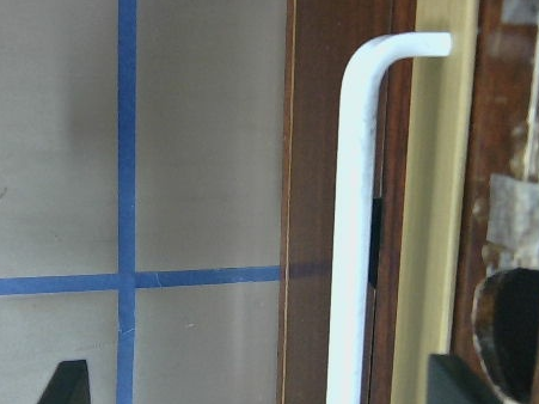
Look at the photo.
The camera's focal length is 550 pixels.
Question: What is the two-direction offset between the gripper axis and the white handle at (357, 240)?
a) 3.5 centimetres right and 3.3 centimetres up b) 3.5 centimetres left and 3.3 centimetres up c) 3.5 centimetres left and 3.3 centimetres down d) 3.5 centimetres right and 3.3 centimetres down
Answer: a

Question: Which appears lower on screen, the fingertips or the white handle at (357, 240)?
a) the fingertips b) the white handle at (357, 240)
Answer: a

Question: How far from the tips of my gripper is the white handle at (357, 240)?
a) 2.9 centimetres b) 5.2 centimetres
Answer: b

